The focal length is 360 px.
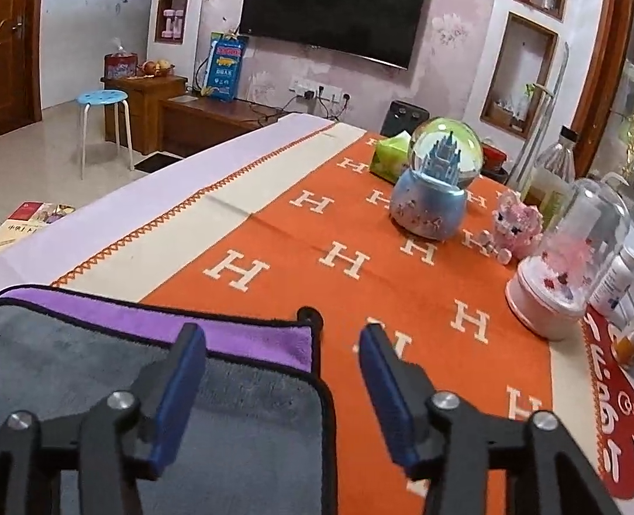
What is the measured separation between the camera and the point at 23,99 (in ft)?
7.006

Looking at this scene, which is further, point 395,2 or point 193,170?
point 395,2

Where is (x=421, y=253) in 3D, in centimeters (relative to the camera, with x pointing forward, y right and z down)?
(42.6, 12.9, -0.4)

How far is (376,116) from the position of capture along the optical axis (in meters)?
1.961

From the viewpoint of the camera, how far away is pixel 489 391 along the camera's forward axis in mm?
273

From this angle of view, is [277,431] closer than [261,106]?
Yes

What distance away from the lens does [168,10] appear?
77.27 inches

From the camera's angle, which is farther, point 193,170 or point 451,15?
point 451,15

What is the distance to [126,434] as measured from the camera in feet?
0.212

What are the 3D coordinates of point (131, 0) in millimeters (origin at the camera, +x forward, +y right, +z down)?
(2564, -1820, -2609)

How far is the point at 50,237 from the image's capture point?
11.69 inches

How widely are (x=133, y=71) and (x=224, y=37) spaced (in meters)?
0.672

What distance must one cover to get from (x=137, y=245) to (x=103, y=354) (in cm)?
14.1

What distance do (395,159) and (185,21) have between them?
89.92 inches

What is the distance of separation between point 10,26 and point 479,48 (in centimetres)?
353.7

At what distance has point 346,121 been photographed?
2.043 m

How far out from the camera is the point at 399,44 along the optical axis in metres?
1.651
